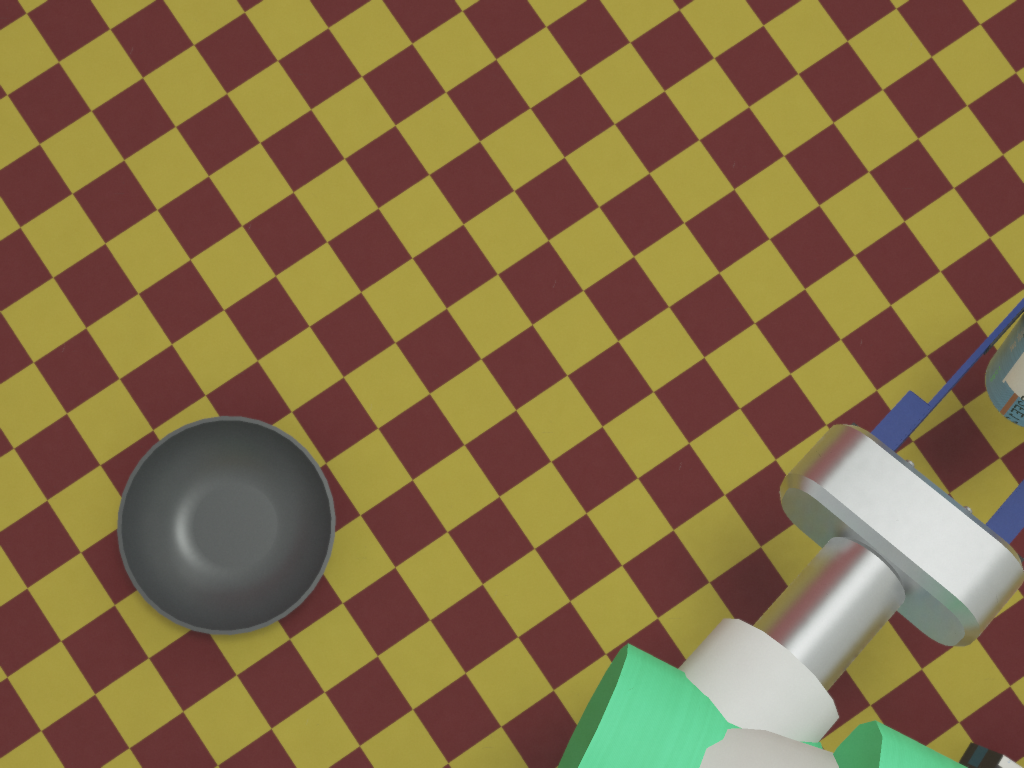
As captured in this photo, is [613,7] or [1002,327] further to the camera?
[613,7]

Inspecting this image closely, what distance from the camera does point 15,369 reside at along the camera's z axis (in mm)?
1131

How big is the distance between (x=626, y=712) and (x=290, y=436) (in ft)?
1.64

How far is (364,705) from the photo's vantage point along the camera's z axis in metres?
1.10

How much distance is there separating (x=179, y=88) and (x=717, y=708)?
706 mm

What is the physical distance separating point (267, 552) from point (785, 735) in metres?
0.54

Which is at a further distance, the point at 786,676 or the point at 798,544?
the point at 798,544

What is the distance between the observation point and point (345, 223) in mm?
1145

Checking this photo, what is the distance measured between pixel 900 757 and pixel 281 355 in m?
0.67

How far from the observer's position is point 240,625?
3.539 ft

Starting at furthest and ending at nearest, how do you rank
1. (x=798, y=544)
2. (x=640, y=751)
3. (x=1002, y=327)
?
(x=798, y=544), (x=1002, y=327), (x=640, y=751)

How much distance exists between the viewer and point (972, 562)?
696 mm

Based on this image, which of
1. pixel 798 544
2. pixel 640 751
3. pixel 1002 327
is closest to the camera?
pixel 640 751

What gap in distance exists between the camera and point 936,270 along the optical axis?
114.4 cm

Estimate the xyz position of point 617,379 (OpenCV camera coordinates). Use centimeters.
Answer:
(7.9, -0.3, 113.3)

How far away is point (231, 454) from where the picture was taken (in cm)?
111.5

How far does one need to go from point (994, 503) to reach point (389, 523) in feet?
1.48

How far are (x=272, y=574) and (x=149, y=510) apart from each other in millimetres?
101

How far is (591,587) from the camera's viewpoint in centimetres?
111.5

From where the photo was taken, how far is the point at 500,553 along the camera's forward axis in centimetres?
111.7

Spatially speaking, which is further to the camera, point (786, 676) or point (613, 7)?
point (613, 7)

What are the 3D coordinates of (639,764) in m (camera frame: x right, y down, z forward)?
(0.054, 0.160, 0.637)

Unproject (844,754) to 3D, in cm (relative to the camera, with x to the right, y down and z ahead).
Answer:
(13.5, 15.1, 61.5)
